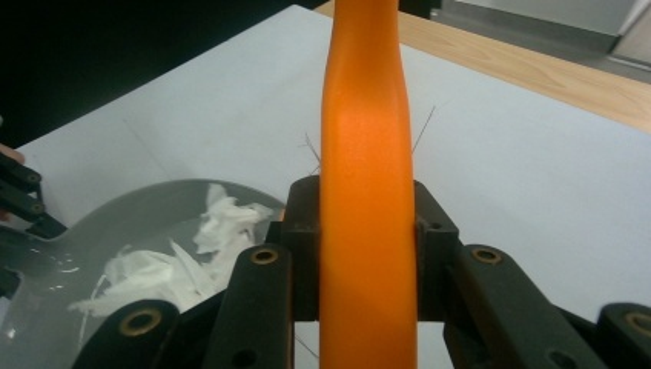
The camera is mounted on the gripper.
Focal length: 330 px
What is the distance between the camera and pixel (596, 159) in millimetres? 257
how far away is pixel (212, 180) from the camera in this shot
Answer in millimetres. 291
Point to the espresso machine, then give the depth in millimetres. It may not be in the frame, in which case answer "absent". absent
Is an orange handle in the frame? Yes.
